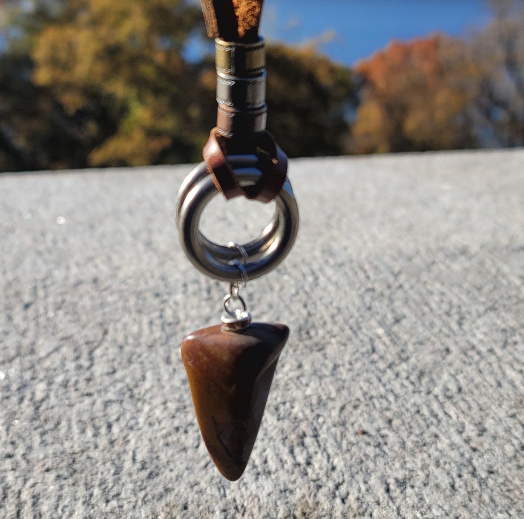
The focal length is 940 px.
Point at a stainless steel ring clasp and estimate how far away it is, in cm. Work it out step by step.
Position in the image: (252, 249)
Edges: (177, 200), (288, 250)
Size in the image = sqrt((288 - 177)^2 + (250 - 200)^2) = 122 px
Actual size: about 2.4 cm
Depth = focal length * actual size / size in the image = 940 * 2.4 / 122 = 18.5 cm
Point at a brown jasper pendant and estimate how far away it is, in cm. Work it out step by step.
Position in the image: (231, 387)
Edges: (223, 475), (239, 329)
Size in the image = sqrt((239 - 223)^2 + (475 - 329)^2) = 147 px
Actual size: about 3.1 cm
Depth = focal length * actual size / size in the image = 940 * 3.1 / 147 = 19.8 cm
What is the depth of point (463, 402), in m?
0.256
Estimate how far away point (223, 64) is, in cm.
17.3
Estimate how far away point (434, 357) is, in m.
0.275
